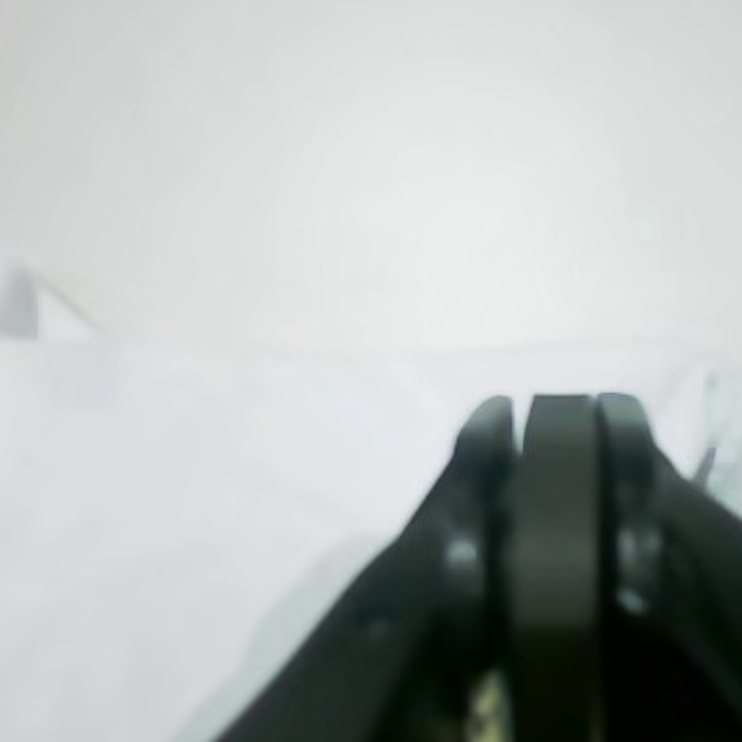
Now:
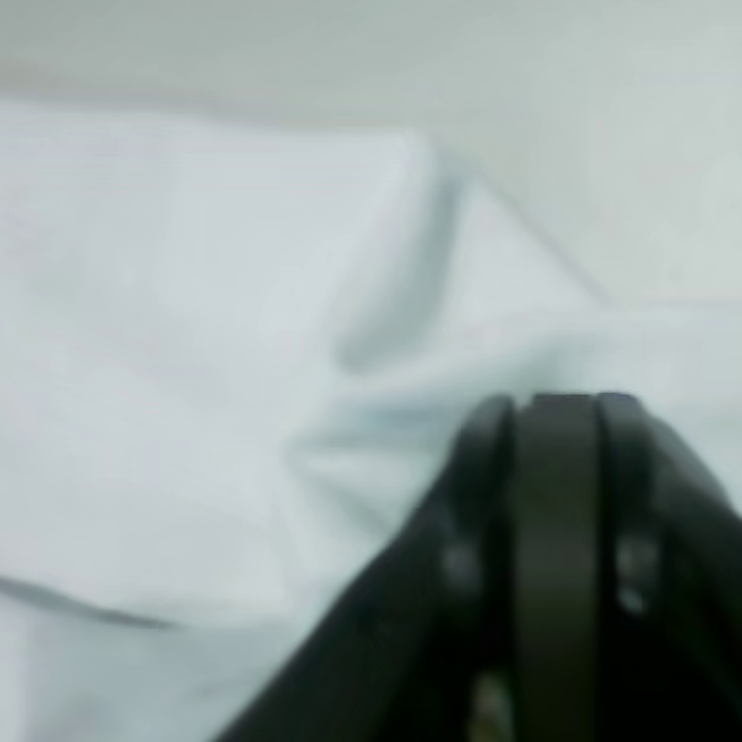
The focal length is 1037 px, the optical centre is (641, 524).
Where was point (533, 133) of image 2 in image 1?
[104, 245]
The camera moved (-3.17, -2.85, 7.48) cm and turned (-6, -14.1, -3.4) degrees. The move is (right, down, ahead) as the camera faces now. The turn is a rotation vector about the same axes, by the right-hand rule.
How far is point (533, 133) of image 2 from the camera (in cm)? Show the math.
Same point in image 1: (104, 245)
Lens distortion: small
Corrected for the turn = (104, 245) rotated by (6, 14.1, 3.4) degrees = (403, 132)
Disparity in x = 403 − 533 = -130 px
Pixels from centre = 403 − 641 = -238 px
Depth = (focal length × move right − pixels from centre × move ahead) / disparity = (1037 × (-3.17) − (-238) × 7.48) / (-130) = (-3287.29 − (-1780.24)) / (-130) = -1507.05 / (-130) = 11.6 cm
